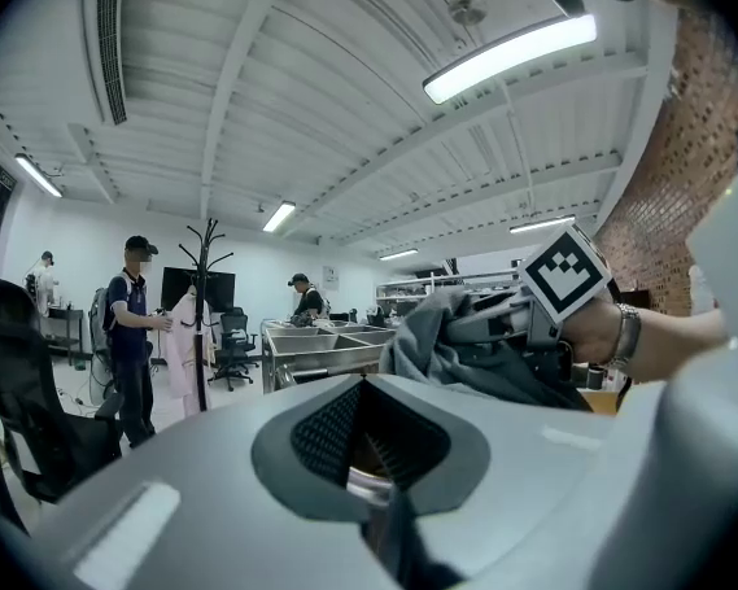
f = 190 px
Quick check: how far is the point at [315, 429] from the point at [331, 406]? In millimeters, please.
12 millimeters
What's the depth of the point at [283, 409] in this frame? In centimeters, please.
6.9 centimeters
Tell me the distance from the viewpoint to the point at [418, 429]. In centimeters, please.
6.9 centimeters
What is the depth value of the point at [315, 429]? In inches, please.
2.7 inches
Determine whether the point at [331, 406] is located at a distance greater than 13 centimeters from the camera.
No
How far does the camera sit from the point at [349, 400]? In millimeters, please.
91 millimeters
